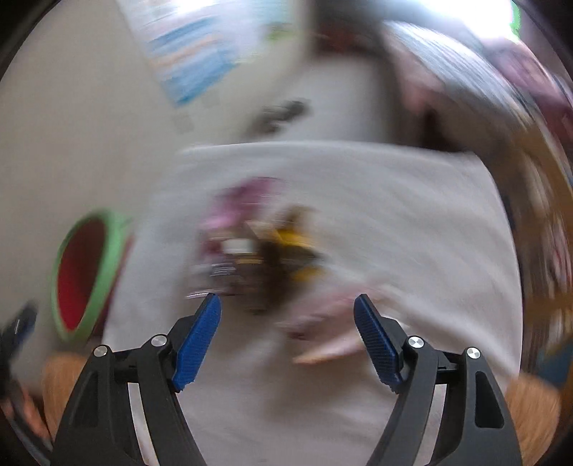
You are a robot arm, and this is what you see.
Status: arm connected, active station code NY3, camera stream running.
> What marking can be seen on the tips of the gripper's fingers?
Blue patches
> Need to know the nearer one: pixel 286,310 or pixel 312,383.
pixel 312,383
> If you stretched a string from the pink wrapper at 244,208 straight to the yellow-brown wrapper at 290,251, how long would it be in millimeters?
64 millimetres
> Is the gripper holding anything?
No, the gripper's fingers are open and nothing is held between them.
> Work out which of the pink wrapper at 244,208 and pixel 218,124 is closer to the camera.
the pink wrapper at 244,208
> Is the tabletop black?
No, the tabletop is white or light grey.
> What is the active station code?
NY3
